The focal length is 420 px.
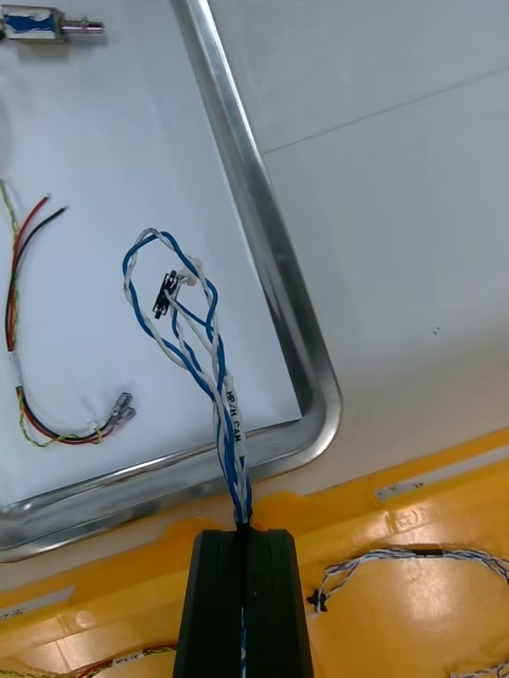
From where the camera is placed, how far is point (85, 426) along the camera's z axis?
275 mm

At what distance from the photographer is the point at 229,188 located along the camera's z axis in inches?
9.95

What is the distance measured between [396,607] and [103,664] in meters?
0.22

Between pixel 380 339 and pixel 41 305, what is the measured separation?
0.22 m

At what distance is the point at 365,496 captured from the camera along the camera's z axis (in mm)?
247

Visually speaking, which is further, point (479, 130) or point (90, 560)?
point (90, 560)

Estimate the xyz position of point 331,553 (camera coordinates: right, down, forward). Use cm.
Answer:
(4.5, 11.4, 22.0)

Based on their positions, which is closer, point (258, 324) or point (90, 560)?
point (258, 324)

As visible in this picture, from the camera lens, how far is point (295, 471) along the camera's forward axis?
0.932ft

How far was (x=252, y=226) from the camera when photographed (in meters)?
0.25

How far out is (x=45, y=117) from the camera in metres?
0.25

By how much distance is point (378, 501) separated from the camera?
233 mm

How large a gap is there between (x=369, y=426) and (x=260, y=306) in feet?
0.36

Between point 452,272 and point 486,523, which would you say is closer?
point 452,272

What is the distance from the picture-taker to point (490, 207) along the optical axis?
0.26 meters

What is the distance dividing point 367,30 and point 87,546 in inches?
14.84

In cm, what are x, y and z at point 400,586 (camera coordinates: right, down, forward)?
(11.0, 17.7, 29.6)
